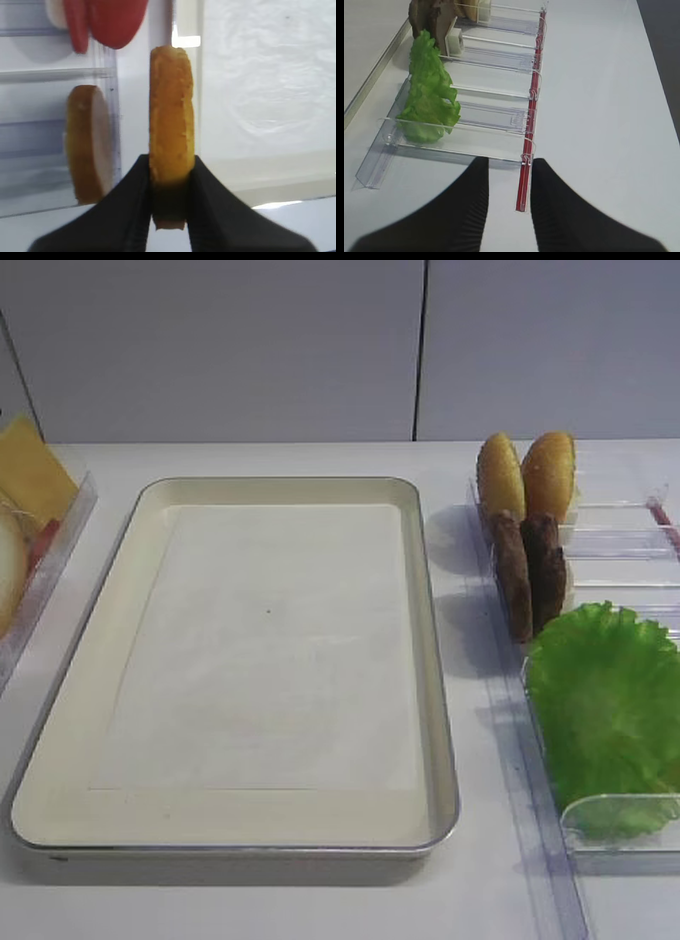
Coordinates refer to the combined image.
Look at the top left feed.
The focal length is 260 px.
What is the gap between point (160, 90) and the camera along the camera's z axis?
0.10 m

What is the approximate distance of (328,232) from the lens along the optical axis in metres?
0.34

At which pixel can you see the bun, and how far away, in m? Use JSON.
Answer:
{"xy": [171, 126], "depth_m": 0.099}

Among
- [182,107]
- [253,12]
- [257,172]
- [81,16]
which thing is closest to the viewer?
[182,107]

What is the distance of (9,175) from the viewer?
26.2 cm

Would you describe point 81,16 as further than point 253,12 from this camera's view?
No

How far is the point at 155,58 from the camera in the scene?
0.362ft

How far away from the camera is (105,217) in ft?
0.22

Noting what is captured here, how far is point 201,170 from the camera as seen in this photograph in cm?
9.9

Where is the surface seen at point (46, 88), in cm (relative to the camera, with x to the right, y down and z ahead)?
(-12.1, -2.5, 25.6)

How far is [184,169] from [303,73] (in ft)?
0.83

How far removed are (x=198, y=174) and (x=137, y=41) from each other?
19.7cm

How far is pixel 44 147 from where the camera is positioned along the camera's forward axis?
26.4cm

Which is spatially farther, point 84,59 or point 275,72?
point 275,72

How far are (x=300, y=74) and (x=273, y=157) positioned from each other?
10.0cm

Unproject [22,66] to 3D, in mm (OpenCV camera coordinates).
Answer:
(-141, -46, 250)

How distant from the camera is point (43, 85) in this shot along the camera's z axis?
25.6 centimetres

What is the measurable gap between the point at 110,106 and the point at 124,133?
32mm
